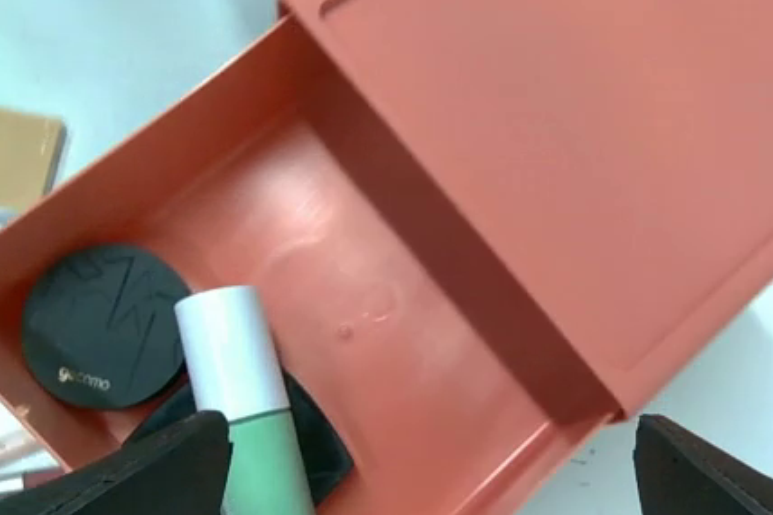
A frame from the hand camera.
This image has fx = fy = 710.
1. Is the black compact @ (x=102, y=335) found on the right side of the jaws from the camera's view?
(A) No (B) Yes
A
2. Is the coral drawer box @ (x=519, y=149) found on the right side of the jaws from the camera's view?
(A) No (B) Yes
B
